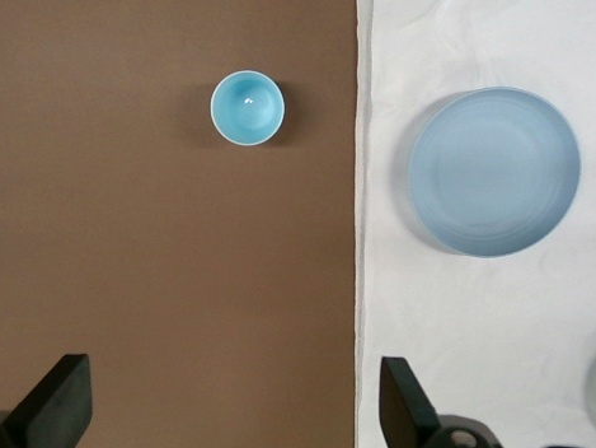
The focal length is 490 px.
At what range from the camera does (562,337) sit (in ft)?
2.137

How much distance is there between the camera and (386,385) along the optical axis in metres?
0.147

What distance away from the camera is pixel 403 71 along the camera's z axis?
57.2cm

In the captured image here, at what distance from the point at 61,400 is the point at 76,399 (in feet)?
0.043

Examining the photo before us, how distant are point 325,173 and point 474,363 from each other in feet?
1.025

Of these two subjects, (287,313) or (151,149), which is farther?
(287,313)

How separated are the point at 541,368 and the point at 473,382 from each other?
8.8 cm

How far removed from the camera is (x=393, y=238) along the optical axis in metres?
0.618

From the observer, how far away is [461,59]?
570 mm

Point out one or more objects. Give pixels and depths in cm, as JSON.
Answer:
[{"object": "cup", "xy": [247, 107], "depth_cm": 57.1}, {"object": "blue plate", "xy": [493, 169], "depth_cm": 59.7}]

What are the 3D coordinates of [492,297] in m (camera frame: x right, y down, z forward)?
(0.242, 0.091, 0.637)

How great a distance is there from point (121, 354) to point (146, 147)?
27.7 centimetres

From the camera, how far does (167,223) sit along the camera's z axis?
60.9 centimetres

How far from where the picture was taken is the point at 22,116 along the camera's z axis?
1.886 ft

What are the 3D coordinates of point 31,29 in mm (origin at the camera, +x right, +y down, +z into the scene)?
(-318, -231, 552)

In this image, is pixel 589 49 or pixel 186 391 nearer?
pixel 589 49

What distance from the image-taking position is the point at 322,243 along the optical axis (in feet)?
2.031

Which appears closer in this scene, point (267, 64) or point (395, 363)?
point (395, 363)
